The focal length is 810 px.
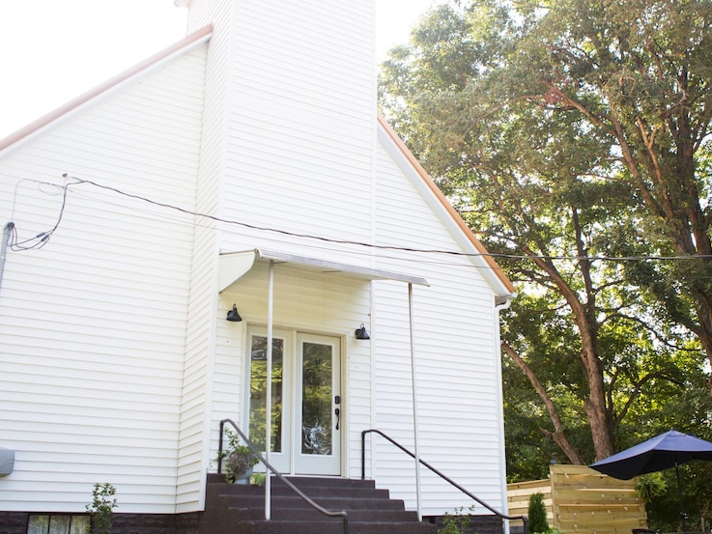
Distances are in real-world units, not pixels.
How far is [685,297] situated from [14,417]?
41.4ft

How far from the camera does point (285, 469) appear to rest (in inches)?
389

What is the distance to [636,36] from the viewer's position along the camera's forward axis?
50.8 feet

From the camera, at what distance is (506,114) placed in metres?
18.5

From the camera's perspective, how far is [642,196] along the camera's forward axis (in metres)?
17.5

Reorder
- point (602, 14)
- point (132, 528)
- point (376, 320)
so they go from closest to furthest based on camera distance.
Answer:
point (132, 528) < point (376, 320) < point (602, 14)

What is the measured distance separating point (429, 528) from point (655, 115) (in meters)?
10.3

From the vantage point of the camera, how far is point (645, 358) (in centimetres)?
2246

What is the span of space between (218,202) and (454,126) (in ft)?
29.4

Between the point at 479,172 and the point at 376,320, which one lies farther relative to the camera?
the point at 479,172

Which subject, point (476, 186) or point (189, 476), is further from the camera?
point (476, 186)

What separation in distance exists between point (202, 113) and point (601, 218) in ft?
41.0

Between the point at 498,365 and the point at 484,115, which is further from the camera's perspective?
the point at 484,115

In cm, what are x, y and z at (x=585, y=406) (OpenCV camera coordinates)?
(602, 364, 2075)

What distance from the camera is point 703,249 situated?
649 inches

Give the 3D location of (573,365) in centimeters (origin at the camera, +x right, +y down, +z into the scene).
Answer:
(581, 264, 2123)

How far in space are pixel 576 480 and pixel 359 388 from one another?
186 inches

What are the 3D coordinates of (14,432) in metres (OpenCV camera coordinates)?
(-3.76, 1.83, 9.12)

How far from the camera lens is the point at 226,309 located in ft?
32.3

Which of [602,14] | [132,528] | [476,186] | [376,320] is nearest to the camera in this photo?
[132,528]

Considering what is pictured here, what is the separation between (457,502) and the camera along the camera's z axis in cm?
1090

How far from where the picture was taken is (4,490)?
891 cm

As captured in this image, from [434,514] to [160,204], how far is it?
5.44 meters
